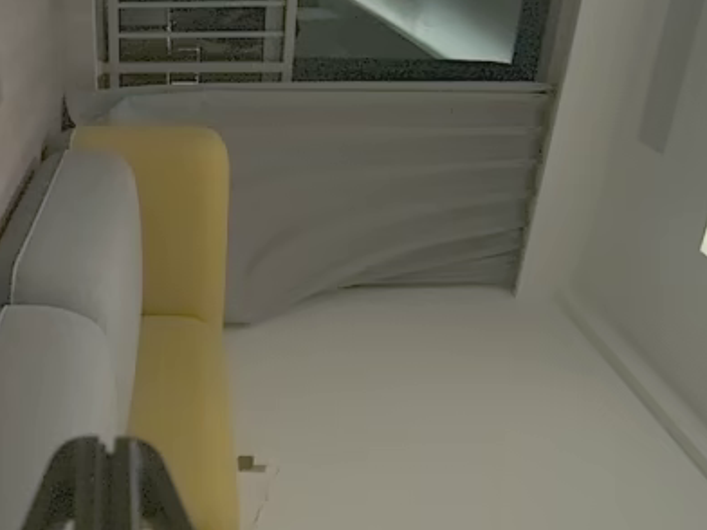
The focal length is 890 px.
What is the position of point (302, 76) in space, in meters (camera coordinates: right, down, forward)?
(-0.256, -0.871, 4.247)

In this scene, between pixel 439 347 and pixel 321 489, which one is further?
pixel 439 347

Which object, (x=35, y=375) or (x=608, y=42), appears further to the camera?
(x=608, y=42)

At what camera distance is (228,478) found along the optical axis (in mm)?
2374

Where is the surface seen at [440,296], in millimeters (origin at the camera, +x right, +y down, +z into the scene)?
(392, 155, 4448)

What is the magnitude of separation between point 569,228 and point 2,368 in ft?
10.848

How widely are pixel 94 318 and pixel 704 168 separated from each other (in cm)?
272.3

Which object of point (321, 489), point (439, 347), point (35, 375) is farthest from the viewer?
point (439, 347)

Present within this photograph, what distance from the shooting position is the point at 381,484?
2.978 m

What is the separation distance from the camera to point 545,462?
3262mm

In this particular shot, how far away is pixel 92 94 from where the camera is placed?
3746 mm

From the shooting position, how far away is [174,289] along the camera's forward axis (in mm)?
3172

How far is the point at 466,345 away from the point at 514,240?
0.631 metres

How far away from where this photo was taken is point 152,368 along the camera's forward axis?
277.4 centimetres

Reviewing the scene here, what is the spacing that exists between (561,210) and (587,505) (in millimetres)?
1684

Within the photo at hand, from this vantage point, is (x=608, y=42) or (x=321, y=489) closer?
(x=321, y=489)

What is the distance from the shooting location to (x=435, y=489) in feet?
9.873

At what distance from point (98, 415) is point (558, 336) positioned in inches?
116.68

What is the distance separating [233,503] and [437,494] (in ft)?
2.866

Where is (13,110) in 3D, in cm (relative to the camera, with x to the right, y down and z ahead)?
(-100.3, -47.3, 253.3)

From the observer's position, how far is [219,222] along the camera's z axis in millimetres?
3143

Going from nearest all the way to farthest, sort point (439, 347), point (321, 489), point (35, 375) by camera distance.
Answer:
point (35, 375) → point (321, 489) → point (439, 347)

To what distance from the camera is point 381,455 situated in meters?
3.143
